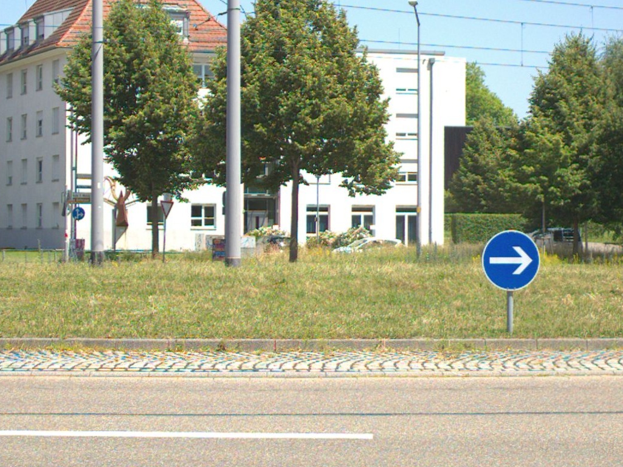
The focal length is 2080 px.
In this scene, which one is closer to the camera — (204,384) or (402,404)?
(402,404)

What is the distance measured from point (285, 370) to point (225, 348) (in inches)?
76.9

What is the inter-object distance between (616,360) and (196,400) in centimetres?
471

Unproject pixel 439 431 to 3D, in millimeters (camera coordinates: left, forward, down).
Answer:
(-841, 13756, 1299)

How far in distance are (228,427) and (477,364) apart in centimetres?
476

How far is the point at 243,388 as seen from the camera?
16.7 metres

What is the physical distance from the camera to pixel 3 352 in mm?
18915

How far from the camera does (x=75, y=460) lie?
1220 centimetres

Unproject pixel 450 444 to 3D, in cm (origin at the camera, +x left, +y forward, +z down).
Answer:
(-86, 1291, 130)

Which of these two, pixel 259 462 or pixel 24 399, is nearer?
pixel 259 462

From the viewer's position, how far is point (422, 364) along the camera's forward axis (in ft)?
59.5

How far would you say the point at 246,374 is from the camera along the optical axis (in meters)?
17.8

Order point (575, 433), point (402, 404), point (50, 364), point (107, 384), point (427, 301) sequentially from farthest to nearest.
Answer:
point (427, 301) → point (50, 364) → point (107, 384) → point (402, 404) → point (575, 433)

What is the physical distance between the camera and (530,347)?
20.2m

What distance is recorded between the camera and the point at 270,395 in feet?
52.8

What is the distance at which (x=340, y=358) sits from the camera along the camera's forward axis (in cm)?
1867

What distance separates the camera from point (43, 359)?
1828 centimetres

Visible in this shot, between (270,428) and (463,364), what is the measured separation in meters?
4.65

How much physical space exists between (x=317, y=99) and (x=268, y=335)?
60.2 m

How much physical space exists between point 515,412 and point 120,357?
4.74 m

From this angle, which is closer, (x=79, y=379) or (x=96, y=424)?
(x=96, y=424)

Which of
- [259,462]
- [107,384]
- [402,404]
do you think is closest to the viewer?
[259,462]

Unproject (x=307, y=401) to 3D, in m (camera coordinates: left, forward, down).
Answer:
(0.03, 15.58, 1.25)
